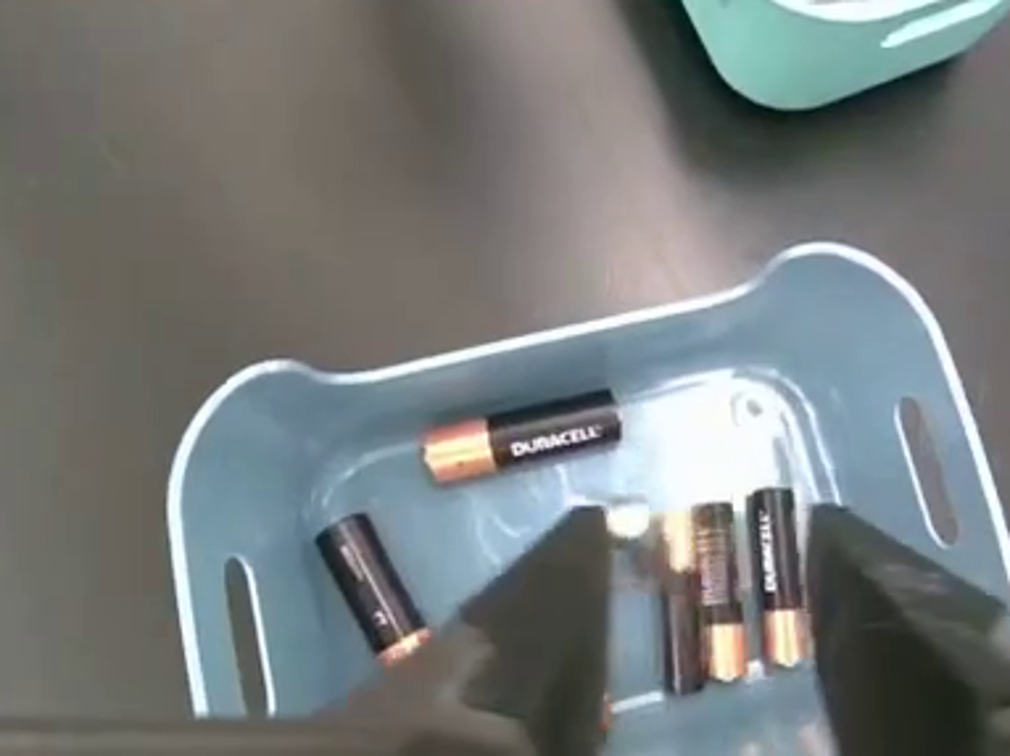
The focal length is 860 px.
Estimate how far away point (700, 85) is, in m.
0.245
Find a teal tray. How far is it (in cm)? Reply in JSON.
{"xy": [826, 22], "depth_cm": 18.5}
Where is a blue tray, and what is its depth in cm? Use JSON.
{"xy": [760, 372], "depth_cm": 21.9}
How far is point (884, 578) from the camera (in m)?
0.081
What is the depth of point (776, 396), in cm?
21.7
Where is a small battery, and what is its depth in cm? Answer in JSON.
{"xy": [773, 530], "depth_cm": 20.7}
